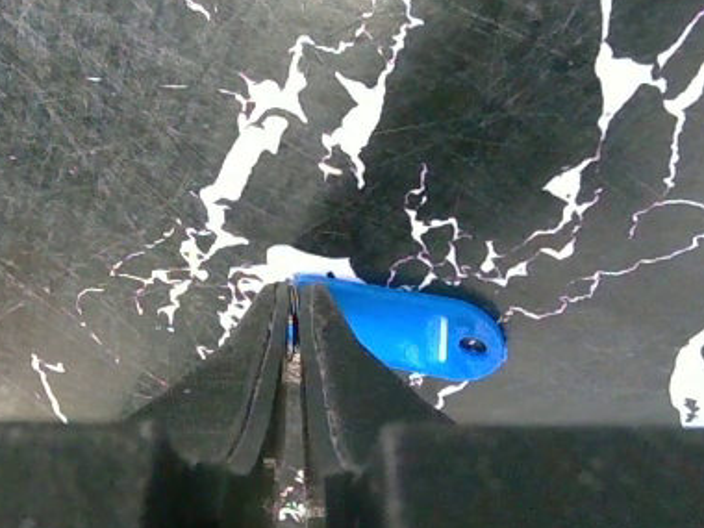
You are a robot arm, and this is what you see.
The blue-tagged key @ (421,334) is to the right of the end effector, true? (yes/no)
Yes
